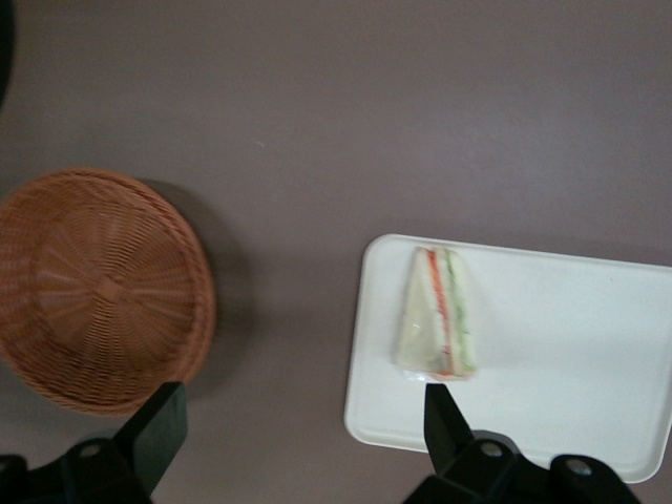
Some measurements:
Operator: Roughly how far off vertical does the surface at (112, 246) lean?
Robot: 89°
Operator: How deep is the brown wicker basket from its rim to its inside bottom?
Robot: 0.043 m
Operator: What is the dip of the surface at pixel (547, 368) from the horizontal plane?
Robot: 0°
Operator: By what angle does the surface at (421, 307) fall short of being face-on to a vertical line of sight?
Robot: 1°
